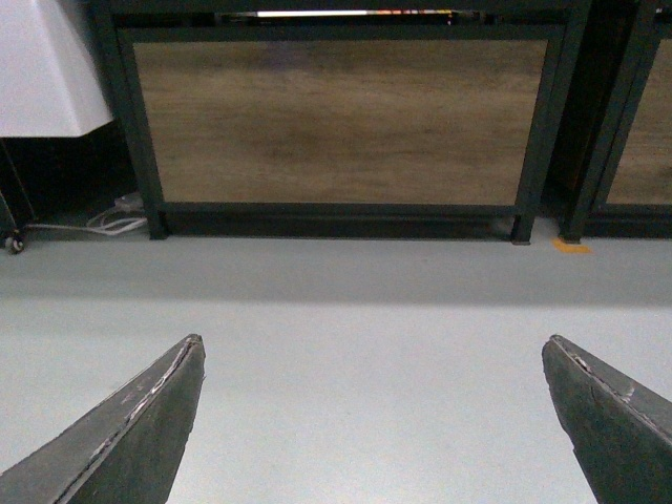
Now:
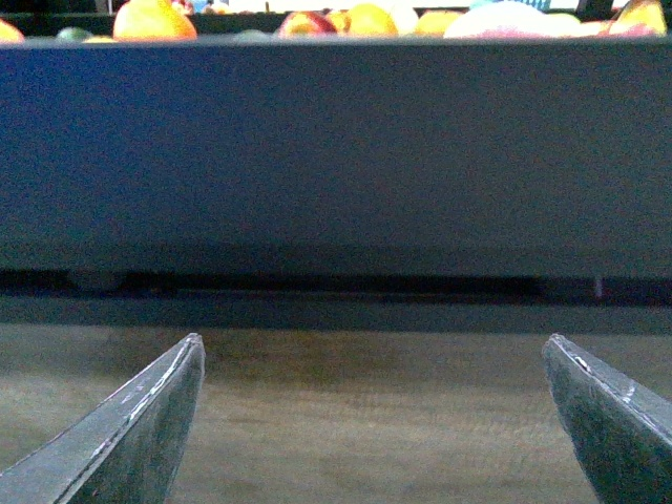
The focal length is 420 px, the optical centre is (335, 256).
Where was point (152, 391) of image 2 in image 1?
on the gripper
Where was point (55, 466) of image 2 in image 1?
on the gripper
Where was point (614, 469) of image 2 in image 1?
on the gripper
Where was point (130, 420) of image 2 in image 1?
on the gripper
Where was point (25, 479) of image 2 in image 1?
on the gripper
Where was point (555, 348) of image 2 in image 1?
on the gripper
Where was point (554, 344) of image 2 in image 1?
on the gripper
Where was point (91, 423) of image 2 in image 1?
on the gripper
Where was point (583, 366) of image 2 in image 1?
on the gripper
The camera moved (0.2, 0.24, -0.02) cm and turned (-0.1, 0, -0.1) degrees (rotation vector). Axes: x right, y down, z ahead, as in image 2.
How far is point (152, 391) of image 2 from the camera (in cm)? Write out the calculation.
Same point in image 1: it moves with the camera, so can't triangulate
Depth by eye ≈ 7.8 cm
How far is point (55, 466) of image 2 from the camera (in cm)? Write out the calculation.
Same point in image 1: it moves with the camera, so can't triangulate
Depth by eye ≈ 6.1 cm
